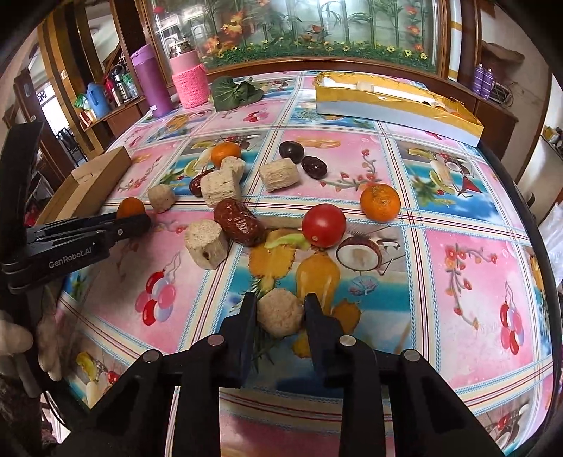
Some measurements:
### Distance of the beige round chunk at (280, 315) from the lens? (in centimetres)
11 centimetres

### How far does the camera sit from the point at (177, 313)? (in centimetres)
14 centimetres

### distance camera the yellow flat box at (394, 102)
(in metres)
0.23 metres

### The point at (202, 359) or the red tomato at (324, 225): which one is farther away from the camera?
the red tomato at (324, 225)

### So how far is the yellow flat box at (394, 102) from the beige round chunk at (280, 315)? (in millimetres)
311 millimetres

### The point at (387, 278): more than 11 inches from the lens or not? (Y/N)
N

